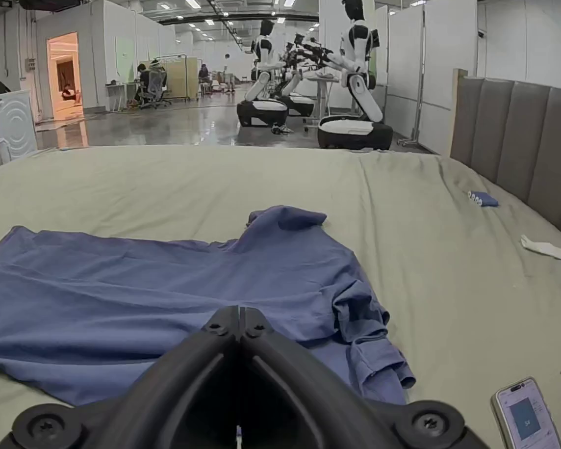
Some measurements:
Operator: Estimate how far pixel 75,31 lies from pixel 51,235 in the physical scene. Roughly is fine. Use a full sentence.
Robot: The direct distance between pixel 51,235 and pixel 75,31 works out to 8042 mm.
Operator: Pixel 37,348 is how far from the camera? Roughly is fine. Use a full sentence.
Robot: Looking through the camera, pixel 37,348 is about 208 mm away.
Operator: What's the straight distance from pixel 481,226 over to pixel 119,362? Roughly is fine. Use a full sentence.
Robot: Between pixel 481,226 and pixel 119,362, the distance is 686 mm.
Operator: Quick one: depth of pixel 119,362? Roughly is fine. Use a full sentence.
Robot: Measured from the camera, pixel 119,362 is 232 mm away.
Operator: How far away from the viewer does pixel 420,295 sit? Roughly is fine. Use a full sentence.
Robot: In this image, the depth of pixel 420,295 is roughly 357 mm.
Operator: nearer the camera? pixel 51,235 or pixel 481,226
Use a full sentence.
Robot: Comparing pixel 51,235 with pixel 481,226, the nearer to the camera is pixel 51,235.
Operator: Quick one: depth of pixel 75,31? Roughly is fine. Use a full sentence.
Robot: The image puts pixel 75,31 at a depth of 4604 mm.
